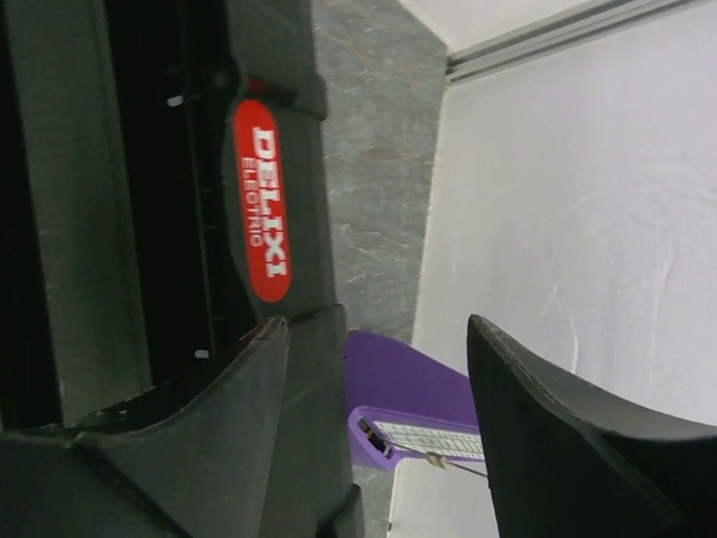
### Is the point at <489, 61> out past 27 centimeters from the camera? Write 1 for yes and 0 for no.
1

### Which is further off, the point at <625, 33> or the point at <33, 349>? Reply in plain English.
The farther one is the point at <625, 33>.

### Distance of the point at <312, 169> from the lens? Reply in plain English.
Approximately 21.9 centimeters.

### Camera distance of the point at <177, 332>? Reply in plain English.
Looks like 17.3 centimeters.

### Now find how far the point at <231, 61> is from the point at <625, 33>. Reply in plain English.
Approximately 49.9 centimeters.

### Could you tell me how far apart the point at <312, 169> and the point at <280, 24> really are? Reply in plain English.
My estimate is 6.0 centimeters.

